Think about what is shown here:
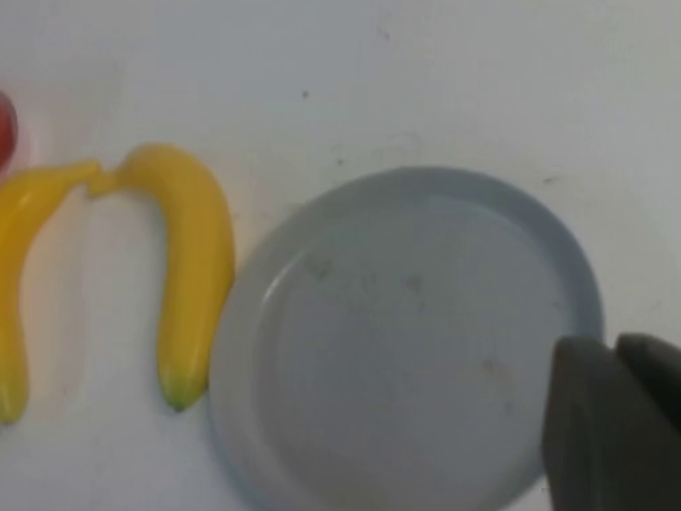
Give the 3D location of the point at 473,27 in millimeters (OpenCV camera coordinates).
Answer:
(77, -132, 477)

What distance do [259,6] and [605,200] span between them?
11.45 inches

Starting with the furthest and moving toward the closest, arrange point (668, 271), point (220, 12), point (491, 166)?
point (220, 12) > point (491, 166) > point (668, 271)

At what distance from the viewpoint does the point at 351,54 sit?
505 millimetres

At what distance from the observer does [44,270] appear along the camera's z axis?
1.674ft

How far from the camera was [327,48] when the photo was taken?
0.515m

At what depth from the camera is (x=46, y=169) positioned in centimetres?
53.2

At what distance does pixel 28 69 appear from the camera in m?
0.636

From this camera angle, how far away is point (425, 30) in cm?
49.0

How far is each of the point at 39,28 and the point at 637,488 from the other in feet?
2.214

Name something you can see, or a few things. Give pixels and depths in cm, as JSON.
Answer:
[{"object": "grey-blue plate", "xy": [400, 353], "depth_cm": 38.7}, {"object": "bananas", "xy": [192, 251], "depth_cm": 42.7}]

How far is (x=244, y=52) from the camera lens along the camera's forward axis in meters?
0.544

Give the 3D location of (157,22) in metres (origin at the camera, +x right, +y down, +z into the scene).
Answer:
(-0.137, -0.174, 0.603)

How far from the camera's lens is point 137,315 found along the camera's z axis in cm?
46.3

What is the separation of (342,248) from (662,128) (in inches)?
6.51

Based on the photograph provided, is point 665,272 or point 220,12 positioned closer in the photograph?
point 665,272

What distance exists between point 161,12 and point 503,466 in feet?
1.402

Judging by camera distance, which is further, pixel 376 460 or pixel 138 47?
pixel 138 47
